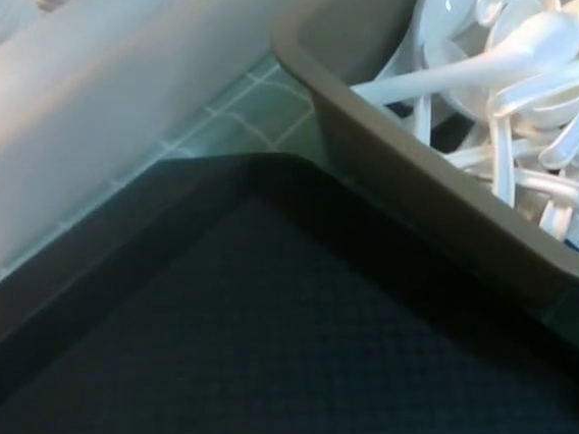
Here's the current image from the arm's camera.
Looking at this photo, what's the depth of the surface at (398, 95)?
around 51.7 cm
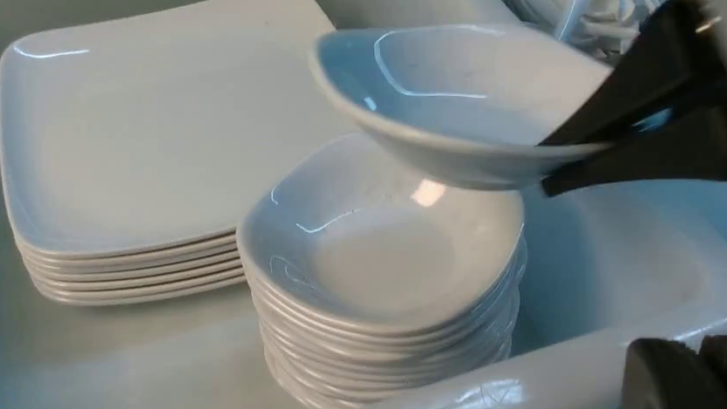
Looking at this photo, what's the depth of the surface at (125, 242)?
around 44.9 cm
